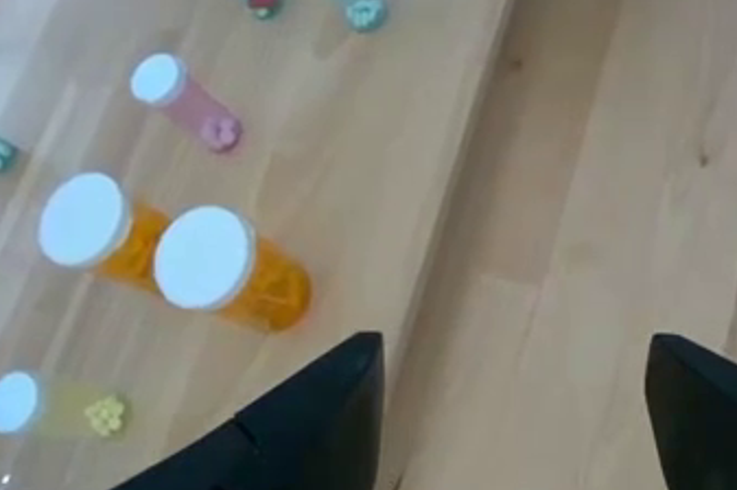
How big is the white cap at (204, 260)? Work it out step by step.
Actual size ≈ 4.3 cm
Opposite edges: (198, 307), (211, 207)
Size in the image = √((211 − 198)² + (307 − 207)²) = 101 px
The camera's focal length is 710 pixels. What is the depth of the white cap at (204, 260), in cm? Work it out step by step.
Depth = focal length × actual size ÷ size in the image = 710 × 4.3 ÷ 101 = 30.2 cm
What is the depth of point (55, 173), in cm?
48.4
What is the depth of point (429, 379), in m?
0.37
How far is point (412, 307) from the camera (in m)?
0.34
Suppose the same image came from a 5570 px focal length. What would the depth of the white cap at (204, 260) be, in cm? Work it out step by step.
Depth = focal length × actual size ÷ size in the image = 5570 × 4.3 ÷ 101 = 237.1 cm
